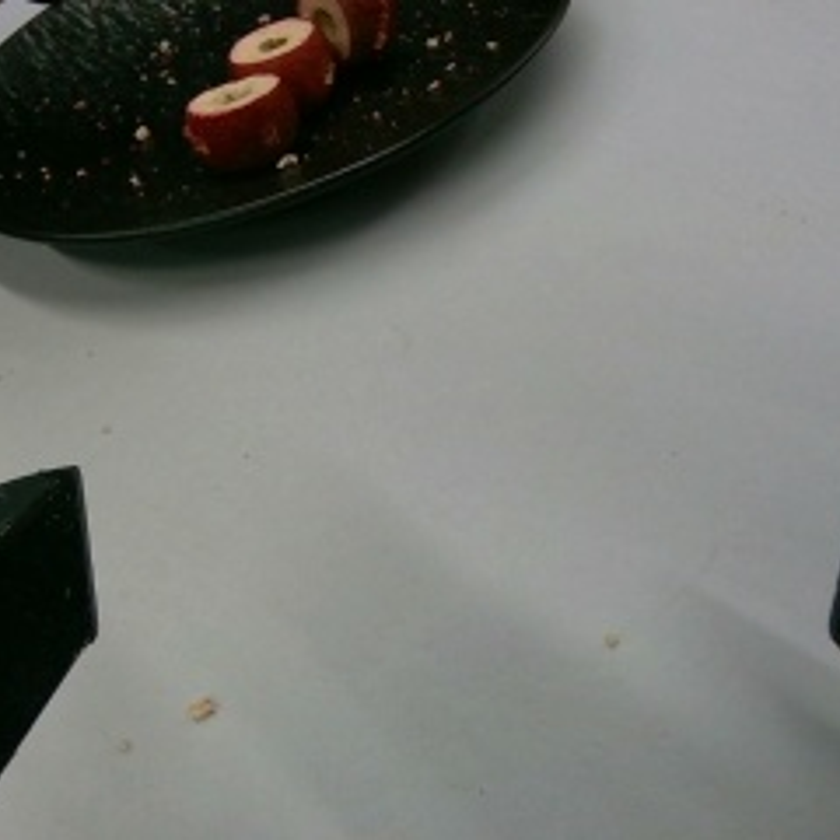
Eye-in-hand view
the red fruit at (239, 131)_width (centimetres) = 3.0
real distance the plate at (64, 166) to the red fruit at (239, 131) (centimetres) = 6.7
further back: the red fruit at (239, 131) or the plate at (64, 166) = plate
